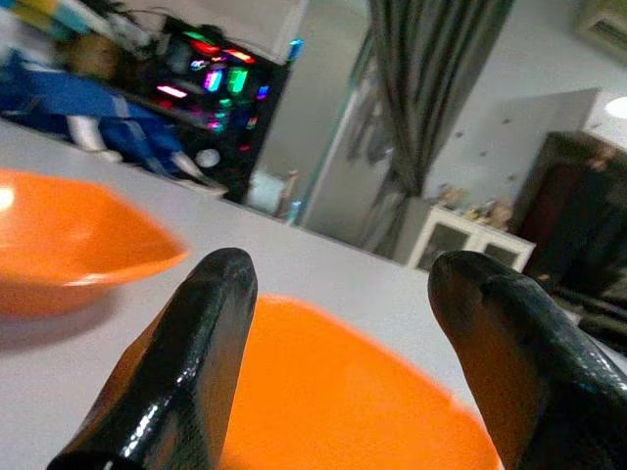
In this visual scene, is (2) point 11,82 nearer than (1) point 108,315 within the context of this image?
No

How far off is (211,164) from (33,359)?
86.7 cm

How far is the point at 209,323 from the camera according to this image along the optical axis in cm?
6.6

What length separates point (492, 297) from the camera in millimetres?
75

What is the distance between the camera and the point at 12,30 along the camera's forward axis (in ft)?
2.81

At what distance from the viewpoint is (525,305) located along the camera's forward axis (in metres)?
0.07

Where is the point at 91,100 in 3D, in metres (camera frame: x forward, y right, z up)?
(0.830, -0.473, 0.288)

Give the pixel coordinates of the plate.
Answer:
(332,393)

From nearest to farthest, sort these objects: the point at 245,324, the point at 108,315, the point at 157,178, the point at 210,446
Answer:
the point at 210,446 → the point at 245,324 → the point at 108,315 → the point at 157,178

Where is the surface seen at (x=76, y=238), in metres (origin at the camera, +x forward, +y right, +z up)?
(0.289, -0.175, -0.002)

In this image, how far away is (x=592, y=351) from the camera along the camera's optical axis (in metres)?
0.06

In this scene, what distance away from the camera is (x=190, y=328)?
6.4 cm

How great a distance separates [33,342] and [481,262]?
0.756 feet

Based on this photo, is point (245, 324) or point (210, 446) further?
point (245, 324)

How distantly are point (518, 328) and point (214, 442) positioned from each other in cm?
5.6

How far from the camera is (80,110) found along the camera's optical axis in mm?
815

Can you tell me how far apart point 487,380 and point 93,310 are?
10.02 inches

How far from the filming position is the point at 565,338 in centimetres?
6.3
